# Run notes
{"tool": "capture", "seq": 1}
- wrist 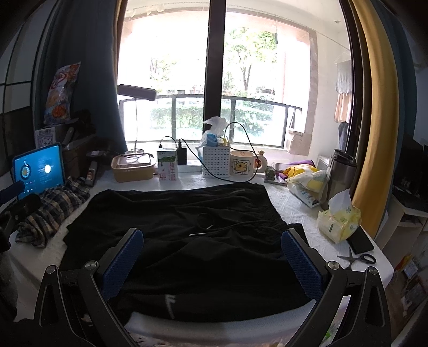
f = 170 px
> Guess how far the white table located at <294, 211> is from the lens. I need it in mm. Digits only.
397
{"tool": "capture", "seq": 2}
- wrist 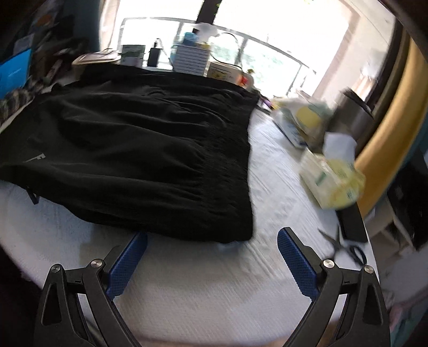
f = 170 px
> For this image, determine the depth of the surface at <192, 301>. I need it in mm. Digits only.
90
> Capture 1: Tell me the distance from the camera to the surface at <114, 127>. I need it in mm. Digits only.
534
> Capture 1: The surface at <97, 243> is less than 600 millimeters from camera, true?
Yes.
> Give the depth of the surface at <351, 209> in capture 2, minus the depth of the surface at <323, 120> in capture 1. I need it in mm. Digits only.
-1516
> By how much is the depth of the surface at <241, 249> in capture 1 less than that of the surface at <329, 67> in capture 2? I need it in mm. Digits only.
1011
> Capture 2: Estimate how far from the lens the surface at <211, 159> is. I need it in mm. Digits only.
165
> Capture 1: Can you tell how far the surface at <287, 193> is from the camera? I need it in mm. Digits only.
484
